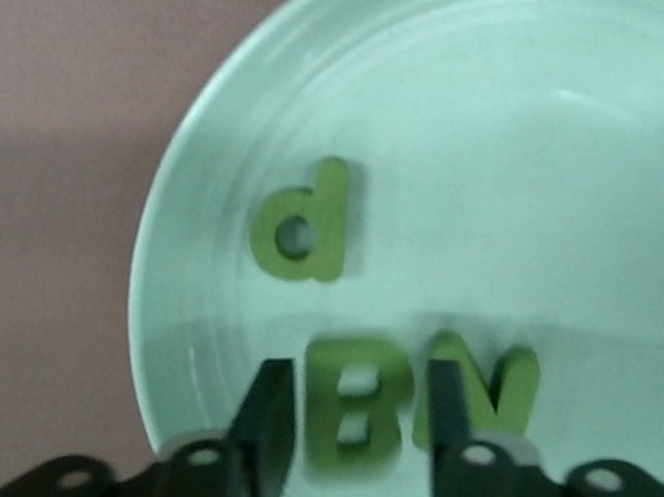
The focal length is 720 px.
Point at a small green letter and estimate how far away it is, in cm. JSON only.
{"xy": [354, 435], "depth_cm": 19.0}
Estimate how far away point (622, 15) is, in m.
0.175
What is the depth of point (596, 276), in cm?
19.1
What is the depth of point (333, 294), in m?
0.192
